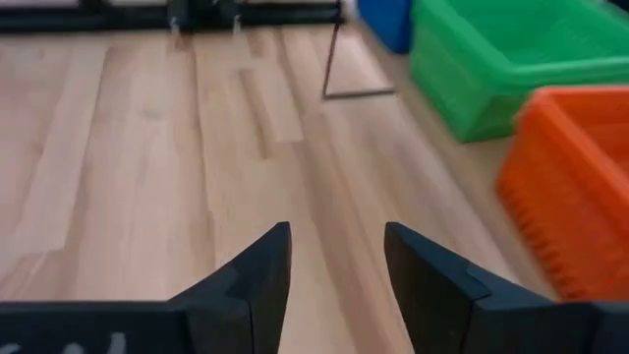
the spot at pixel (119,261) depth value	30.6 centimeters.
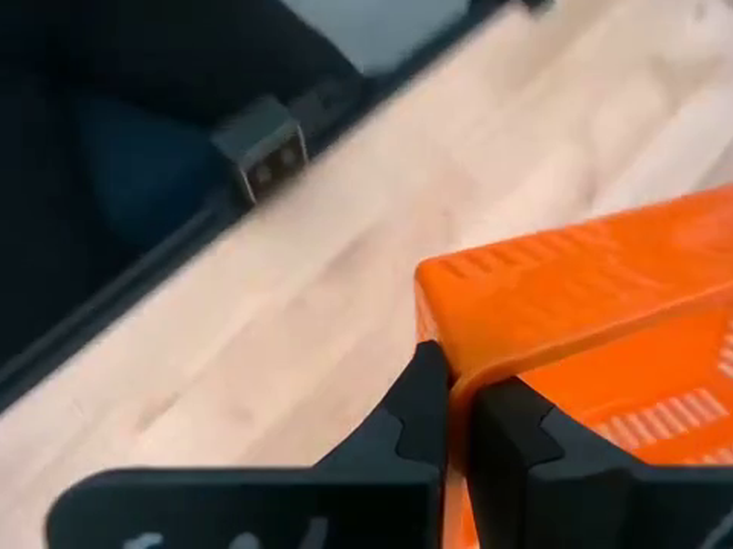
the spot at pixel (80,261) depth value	30.4 centimeters.
